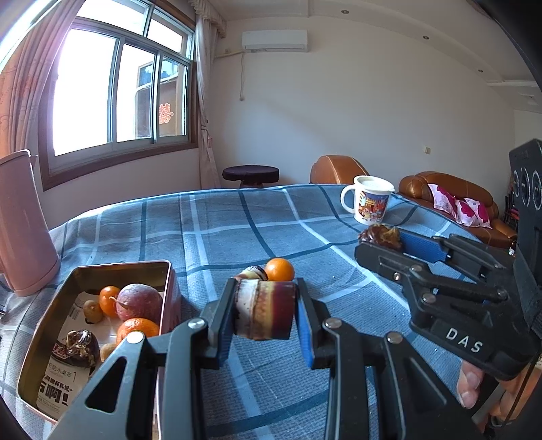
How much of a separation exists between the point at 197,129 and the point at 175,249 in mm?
2242

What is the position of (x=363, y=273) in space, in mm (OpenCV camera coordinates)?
(143, 61, 271)

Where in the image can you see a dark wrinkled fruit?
(81, 343)

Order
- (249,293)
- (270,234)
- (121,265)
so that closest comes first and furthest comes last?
(249,293) → (121,265) → (270,234)

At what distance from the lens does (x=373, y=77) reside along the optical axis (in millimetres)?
1751

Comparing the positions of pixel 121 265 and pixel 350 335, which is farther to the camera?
pixel 121 265

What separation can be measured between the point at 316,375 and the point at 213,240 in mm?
269

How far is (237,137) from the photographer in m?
2.37

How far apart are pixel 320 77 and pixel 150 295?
105.57 inches

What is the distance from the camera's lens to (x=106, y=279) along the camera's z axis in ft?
0.66

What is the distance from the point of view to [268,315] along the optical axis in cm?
9.3

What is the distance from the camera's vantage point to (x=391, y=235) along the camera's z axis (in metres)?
0.13

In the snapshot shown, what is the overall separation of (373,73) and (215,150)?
2.29 metres

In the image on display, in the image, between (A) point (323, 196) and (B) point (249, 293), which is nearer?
(B) point (249, 293)

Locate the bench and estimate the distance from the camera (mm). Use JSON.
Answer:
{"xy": [250, 174], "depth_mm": 2023}

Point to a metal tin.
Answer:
[44, 342]

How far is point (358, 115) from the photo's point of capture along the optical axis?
202.6 cm

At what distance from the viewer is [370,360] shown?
62 millimetres

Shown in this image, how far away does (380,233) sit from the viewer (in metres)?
0.13

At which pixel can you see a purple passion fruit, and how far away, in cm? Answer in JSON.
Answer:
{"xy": [139, 301], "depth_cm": 15.5}

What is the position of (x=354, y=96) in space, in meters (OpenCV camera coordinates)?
(1.072, -1.616, 1.930)
